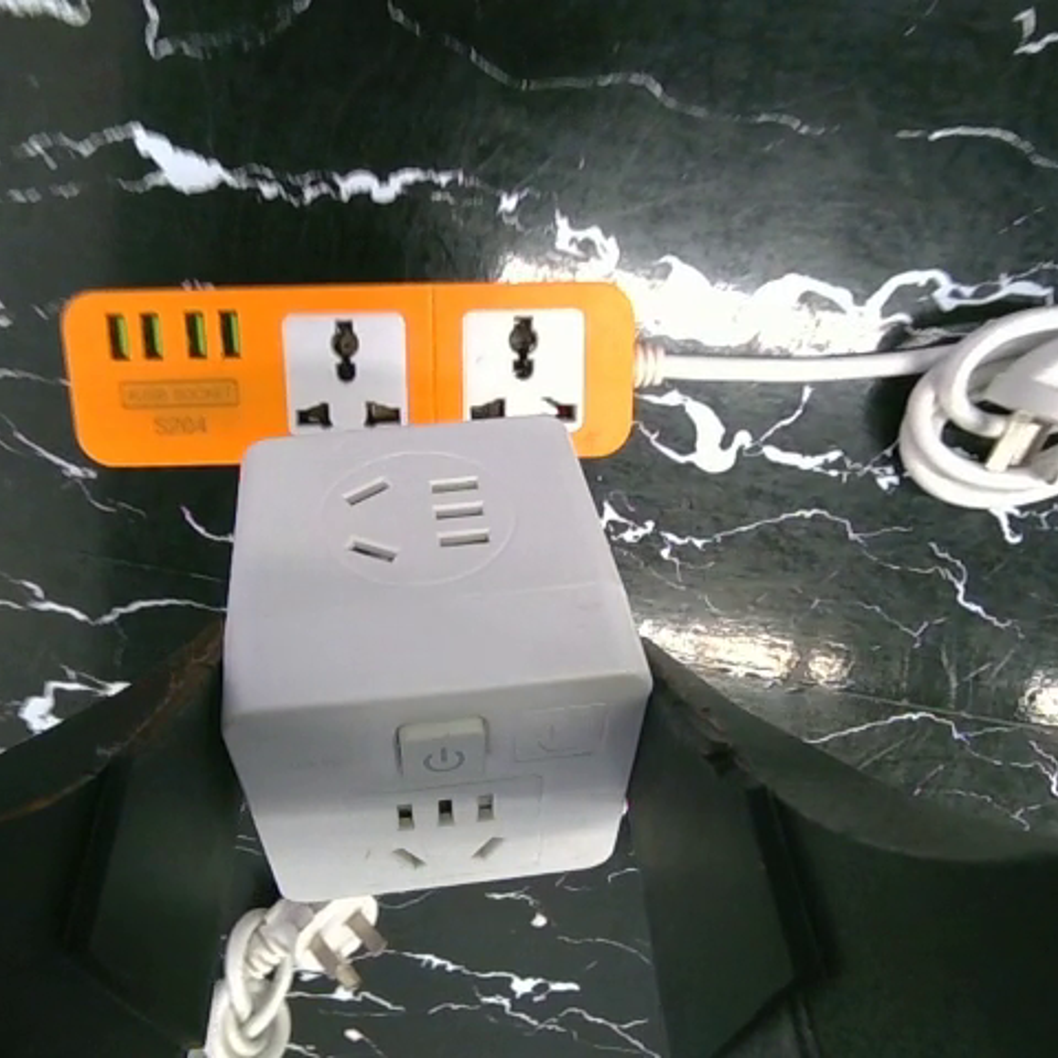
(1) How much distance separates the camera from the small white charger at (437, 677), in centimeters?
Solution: 11.4cm
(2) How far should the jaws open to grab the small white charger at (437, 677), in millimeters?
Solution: 56mm
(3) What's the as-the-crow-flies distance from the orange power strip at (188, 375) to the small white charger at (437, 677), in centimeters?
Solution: 15.8cm
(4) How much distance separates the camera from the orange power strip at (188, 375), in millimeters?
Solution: 239mm
